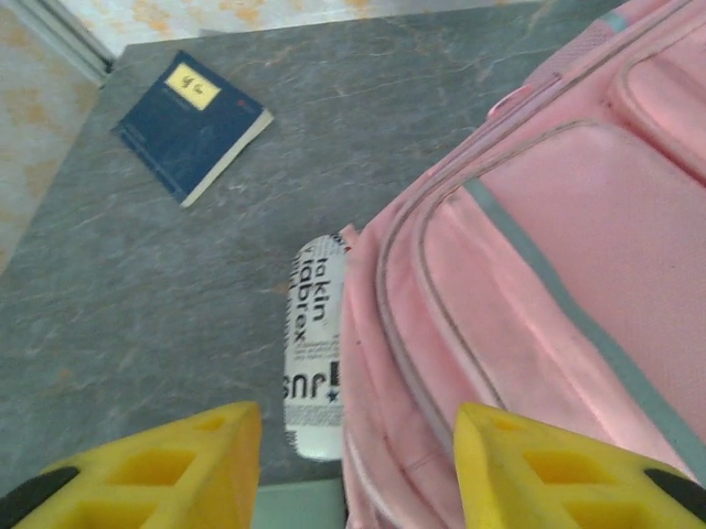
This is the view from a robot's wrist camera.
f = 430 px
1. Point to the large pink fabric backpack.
(552, 277)
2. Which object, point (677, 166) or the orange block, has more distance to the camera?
No orange block in view.
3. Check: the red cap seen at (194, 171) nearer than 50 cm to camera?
No red cap visible.
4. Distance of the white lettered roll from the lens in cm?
29.4
